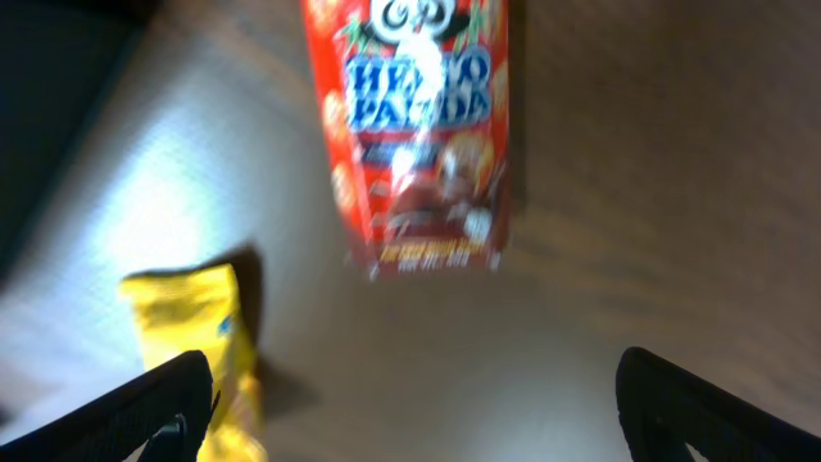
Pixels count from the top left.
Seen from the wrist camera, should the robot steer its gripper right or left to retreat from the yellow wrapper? right
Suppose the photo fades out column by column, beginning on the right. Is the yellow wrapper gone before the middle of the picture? no
